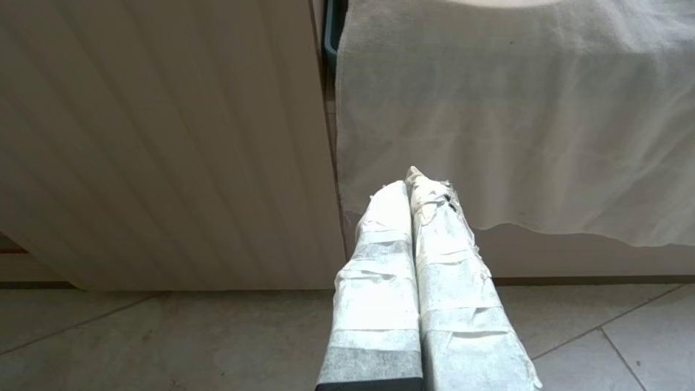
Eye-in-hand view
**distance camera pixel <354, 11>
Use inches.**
14.5 inches

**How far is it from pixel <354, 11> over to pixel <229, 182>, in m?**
0.210 meters

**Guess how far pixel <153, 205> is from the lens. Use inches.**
20.3 inches

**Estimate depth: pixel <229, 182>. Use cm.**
47.8 centimeters

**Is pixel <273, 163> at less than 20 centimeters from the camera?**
no

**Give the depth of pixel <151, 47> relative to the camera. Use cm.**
34.3 centimeters

